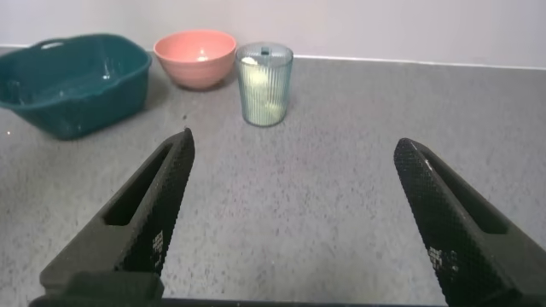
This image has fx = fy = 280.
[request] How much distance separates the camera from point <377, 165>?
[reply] 39.2 cm.
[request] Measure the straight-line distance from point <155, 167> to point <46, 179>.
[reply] 36.7 cm.
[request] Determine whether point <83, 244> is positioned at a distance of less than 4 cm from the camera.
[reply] No.
